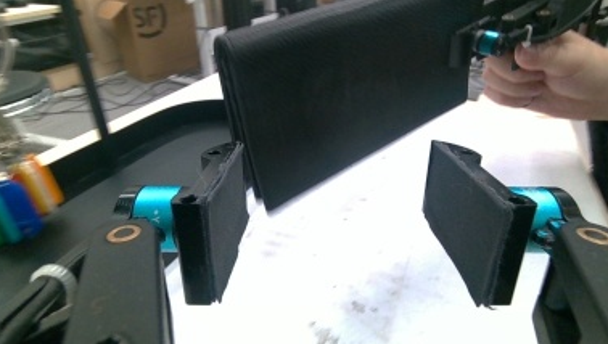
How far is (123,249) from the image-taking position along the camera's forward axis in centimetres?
6.3

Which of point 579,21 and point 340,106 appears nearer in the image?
point 340,106

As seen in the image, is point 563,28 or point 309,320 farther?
point 563,28

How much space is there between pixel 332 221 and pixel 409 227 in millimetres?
63

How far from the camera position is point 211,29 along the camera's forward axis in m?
2.105

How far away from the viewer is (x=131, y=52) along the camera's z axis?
2361mm

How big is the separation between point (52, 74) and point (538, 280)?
9.155 feet

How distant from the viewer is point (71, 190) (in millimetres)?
321

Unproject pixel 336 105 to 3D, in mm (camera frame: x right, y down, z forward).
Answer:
(18, -37, 195)

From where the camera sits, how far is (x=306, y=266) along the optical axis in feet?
0.822

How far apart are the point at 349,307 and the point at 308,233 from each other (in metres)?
0.071

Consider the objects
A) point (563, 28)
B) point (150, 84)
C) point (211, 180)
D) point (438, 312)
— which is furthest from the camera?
point (150, 84)

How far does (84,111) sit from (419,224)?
7.387ft

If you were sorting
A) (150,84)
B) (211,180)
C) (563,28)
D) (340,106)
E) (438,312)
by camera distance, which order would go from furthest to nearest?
(150,84) > (563,28) > (438,312) > (340,106) > (211,180)

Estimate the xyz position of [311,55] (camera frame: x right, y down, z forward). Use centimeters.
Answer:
(0.4, -5.9, 17.4)

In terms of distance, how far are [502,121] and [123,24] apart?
8.176 ft

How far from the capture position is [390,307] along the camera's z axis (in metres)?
0.221

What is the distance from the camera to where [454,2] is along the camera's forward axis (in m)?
0.214

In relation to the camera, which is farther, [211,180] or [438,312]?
[438,312]

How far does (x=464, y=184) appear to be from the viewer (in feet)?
0.285

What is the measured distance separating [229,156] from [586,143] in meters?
0.448

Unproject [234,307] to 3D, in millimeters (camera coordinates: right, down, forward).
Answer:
(-44, 86, 222)

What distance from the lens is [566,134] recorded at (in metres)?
0.415
